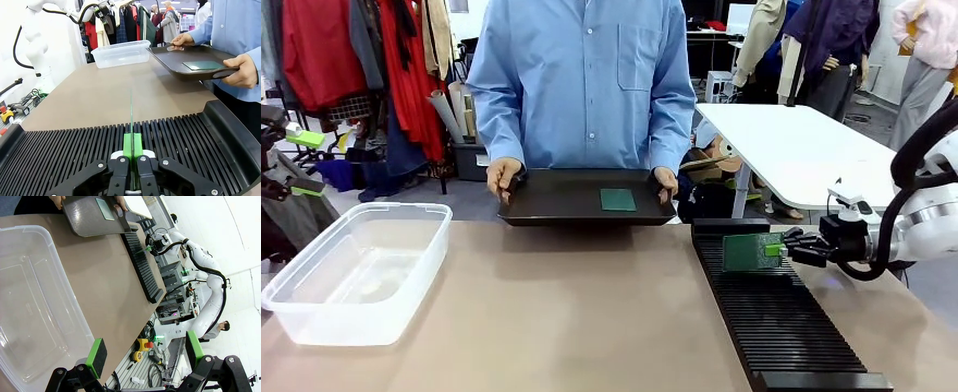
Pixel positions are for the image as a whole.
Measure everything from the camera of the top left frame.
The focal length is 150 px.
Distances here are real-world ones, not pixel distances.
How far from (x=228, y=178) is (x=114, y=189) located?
0.162 meters

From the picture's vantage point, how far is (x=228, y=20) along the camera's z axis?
38.3 cm

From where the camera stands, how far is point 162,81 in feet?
1.626

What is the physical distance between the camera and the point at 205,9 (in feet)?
5.270

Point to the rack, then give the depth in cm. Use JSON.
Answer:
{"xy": [61, 150], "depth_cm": 23.4}

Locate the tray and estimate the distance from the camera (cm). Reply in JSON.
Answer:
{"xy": [179, 61], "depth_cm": 47.1}

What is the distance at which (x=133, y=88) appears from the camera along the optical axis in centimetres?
48.3

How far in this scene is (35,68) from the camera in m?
0.819

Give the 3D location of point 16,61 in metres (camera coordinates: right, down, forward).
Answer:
(-0.785, -0.270, 0.763)

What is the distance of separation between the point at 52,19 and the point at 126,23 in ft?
3.342

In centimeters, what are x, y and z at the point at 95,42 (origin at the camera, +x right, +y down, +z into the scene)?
(-50.9, -84.7, 197.5)

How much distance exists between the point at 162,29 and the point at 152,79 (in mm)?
2869

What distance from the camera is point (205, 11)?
1624 millimetres

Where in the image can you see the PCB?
(131, 114)

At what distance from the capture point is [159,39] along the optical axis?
3.153 metres

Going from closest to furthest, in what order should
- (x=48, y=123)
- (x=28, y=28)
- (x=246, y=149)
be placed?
(x=246, y=149), (x=48, y=123), (x=28, y=28)

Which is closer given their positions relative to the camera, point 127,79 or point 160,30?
point 127,79

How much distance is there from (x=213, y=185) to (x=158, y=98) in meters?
0.334

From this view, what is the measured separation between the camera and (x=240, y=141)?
0.162 m
